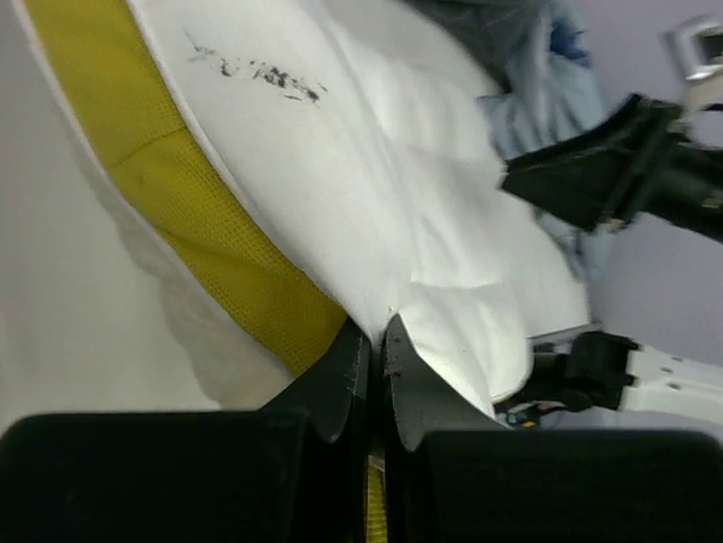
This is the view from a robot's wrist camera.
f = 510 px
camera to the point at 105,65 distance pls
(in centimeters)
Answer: ~12.3 cm
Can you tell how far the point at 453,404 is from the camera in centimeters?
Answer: ~8.3 cm
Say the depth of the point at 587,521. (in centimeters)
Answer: ~3.0 cm
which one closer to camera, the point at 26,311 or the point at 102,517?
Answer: the point at 102,517
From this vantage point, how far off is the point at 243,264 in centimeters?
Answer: ~13.1 cm
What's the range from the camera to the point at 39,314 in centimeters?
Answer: ~32.5 cm
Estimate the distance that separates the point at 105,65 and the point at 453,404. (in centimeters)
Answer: ~11.3 cm
